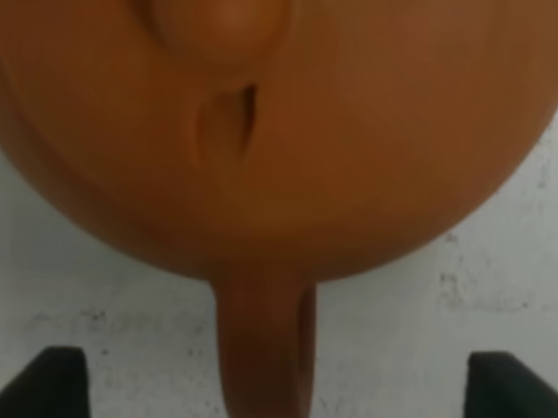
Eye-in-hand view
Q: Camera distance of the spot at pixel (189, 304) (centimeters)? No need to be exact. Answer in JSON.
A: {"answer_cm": 18}
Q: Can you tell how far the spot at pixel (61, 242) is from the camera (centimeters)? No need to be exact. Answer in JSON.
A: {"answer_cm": 18}
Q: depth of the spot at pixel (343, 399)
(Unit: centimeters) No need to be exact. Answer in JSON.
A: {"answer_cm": 18}
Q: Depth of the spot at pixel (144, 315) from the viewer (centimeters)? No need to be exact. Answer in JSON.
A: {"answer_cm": 18}
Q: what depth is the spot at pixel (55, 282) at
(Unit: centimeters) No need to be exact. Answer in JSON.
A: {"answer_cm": 18}
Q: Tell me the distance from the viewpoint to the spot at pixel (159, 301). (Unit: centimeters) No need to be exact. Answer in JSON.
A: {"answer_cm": 18}
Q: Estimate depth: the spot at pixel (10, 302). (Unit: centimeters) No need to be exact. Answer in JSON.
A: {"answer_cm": 19}
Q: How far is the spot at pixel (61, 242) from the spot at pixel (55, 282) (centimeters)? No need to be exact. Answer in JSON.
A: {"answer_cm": 1}
